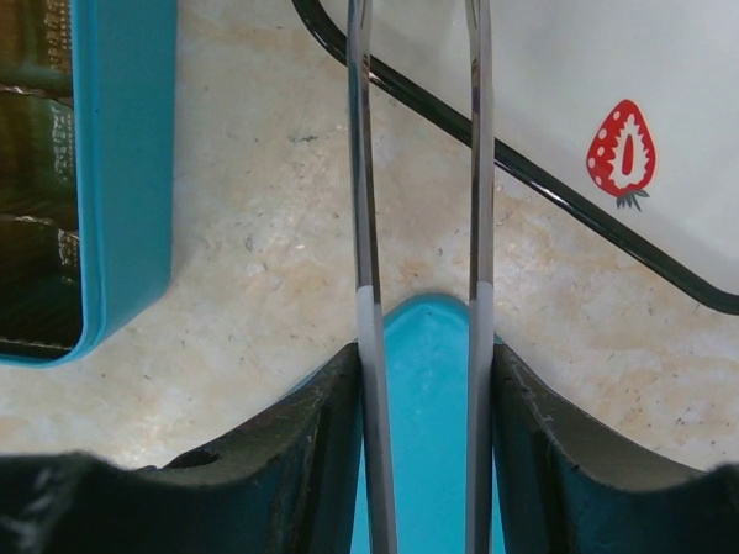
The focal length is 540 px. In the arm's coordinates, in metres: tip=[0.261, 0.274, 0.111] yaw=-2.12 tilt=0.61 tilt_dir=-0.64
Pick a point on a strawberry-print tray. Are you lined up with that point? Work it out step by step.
Strawberry-print tray: pixel (732, 115)
Going straight down, the gripper lands at: (420, 270)
Error right in the image ~ 0.131 m
Error up in the image ~ 0.067 m
Image right, in the arm's axes = (cos(yaw), sin(yaw)) = (cos(-2.12), sin(-2.12)) = (-0.522, -0.853)
Image up, in the arm's axes = (-sin(yaw), cos(yaw)) = (0.853, -0.522)
Move = error right * image right + error up * image up = 0.131 * (-0.522, -0.853) + 0.067 * (0.853, -0.522) = (-0.011, -0.147) m
Target = tip + move = (0.261, 0.274) + (-0.011, -0.147) = (0.250, 0.127) m
Length of the move = sqrt((-0.011)**2 + (-0.147)**2) = 0.147 m
Lined up (within 0.02 m)? 0.147 >= 0.02, so no
